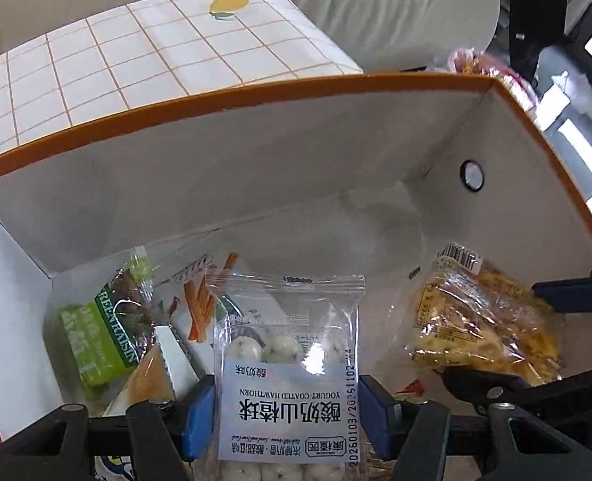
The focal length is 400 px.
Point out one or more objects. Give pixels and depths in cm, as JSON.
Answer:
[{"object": "open box", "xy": [236, 147], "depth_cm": 19.0}, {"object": "green raisin packet", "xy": [98, 338], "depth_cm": 17.1}, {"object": "table", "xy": [88, 67], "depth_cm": 31.4}]

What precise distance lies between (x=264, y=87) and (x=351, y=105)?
52 millimetres

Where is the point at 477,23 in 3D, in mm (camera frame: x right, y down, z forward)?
(411, -511, 745)

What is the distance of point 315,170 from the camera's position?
0.242 meters

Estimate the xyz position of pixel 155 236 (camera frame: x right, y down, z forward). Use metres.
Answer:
(-0.085, -0.004, 0.232)

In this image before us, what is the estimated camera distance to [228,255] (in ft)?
0.802

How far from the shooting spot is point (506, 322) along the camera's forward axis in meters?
0.172

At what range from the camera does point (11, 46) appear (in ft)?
1.097

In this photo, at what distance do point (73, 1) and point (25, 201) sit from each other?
39.2 centimetres

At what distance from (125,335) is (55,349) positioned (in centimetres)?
5.3

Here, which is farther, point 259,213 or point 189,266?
point 259,213

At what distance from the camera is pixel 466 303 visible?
178mm

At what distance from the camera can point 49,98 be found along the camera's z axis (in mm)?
291

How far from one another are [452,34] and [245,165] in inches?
29.97

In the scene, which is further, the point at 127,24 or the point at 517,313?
the point at 127,24

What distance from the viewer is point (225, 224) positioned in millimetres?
253

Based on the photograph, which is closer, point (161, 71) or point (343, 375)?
point (343, 375)

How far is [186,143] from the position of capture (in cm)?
17.3
